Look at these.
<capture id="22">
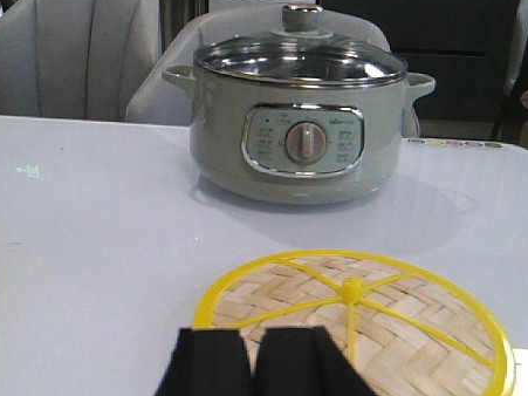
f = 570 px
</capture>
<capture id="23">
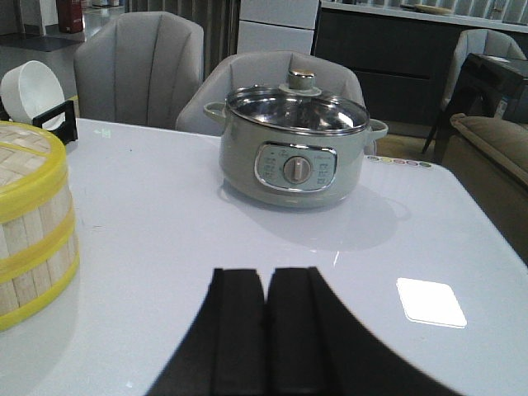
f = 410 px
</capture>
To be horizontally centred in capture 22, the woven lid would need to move left.
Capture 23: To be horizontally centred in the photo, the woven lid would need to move right.
